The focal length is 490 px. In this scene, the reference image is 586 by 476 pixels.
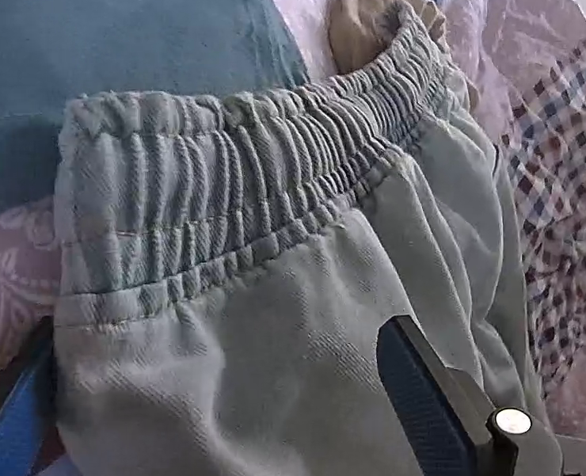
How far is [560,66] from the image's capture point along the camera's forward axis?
0.78 metres

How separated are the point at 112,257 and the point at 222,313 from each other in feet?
0.11

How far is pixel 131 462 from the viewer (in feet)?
0.34

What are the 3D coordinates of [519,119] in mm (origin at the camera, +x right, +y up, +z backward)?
(383, 186, -735)

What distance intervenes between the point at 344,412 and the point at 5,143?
0.377 feet

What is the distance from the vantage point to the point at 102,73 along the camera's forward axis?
11.9 cm

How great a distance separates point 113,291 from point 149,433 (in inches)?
1.34

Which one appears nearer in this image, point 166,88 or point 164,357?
point 164,357

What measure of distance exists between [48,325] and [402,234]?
12.6cm

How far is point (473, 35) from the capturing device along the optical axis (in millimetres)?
628

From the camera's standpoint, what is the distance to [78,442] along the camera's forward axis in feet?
0.34

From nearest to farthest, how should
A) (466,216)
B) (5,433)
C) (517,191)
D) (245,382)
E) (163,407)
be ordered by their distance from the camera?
(5,433) < (163,407) < (245,382) < (466,216) < (517,191)

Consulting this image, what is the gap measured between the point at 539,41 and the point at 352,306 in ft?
2.78

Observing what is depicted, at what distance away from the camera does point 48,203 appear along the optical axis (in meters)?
0.12

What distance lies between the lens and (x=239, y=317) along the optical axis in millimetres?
126

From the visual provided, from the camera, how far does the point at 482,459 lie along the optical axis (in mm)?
73

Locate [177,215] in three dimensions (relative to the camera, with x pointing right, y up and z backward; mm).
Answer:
(-28, 5, -115)

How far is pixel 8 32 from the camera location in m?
0.10

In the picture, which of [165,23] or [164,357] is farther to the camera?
[165,23]

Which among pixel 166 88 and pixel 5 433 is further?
pixel 166 88

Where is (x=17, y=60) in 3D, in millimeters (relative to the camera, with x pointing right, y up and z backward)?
(-66, 42, -98)

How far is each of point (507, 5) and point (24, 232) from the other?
859 millimetres

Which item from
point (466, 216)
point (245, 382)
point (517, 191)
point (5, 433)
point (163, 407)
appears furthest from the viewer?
point (517, 191)
